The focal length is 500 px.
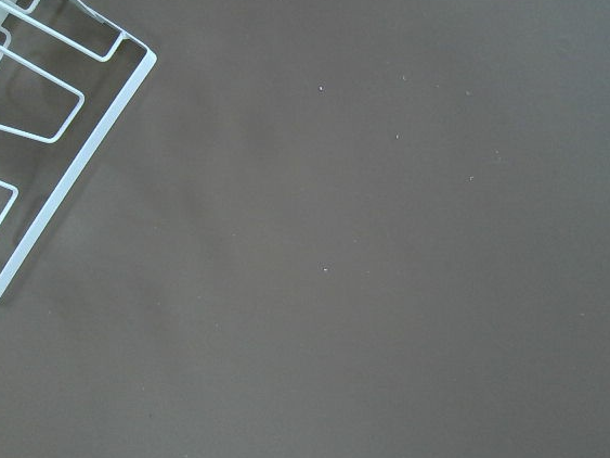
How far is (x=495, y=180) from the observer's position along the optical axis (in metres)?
0.348

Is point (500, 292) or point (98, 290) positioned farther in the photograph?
point (98, 290)

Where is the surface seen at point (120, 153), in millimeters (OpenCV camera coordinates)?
(-138, -57, 383)

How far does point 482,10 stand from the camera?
358 millimetres

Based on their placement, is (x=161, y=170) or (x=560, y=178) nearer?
(x=560, y=178)

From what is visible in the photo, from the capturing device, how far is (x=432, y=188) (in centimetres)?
35.3

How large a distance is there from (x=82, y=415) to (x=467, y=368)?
0.278m

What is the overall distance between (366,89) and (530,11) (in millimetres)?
128

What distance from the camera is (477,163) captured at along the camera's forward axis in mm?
351

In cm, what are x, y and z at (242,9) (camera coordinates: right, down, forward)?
(-4.7, -16.5, 38.0)

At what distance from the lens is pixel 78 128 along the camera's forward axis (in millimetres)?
387

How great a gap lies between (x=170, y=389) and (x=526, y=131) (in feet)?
1.020

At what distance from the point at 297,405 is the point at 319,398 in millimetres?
16

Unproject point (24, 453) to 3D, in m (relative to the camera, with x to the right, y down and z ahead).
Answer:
(-0.207, 0.165, 0.375)

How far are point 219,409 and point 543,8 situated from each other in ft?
1.202

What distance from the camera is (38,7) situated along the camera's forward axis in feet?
1.303

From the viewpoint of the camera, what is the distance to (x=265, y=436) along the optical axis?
35.4 cm

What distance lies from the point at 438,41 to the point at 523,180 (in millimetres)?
116

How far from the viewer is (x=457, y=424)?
339mm

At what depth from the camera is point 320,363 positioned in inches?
13.92

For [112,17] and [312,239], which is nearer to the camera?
[312,239]
